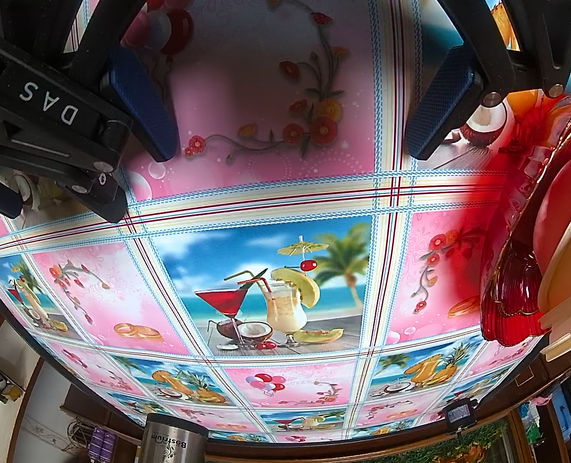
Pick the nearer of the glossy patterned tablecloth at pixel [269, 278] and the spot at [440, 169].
Between the glossy patterned tablecloth at pixel [269, 278] and the spot at [440, 169], the one more in the foreground is the spot at [440, 169].
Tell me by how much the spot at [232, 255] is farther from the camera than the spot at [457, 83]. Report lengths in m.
Measured from the camera, the spot at [232, 255] sits behind the spot at [457, 83] by 0.088 m.
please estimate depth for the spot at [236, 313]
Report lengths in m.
The estimated depth of the spot at [236, 313] from the camera is 0.180 m.
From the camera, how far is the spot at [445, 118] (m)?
The distance between the lens and the spot at [445, 118] is 0.074 m.
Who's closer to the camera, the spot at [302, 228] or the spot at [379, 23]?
Between the spot at [302, 228] and the spot at [379, 23], the one closer to the camera is the spot at [379, 23].
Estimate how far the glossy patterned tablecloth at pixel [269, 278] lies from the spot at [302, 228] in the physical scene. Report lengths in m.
The straight-line distance between the spot at [302, 228] and the glossy patterned tablecloth at pixel [269, 278] is 0.041 m.
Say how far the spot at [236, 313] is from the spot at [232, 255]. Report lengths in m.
Taking depth into account, the spot at [236, 313] and the spot at [232, 255] are 0.054 m apart.
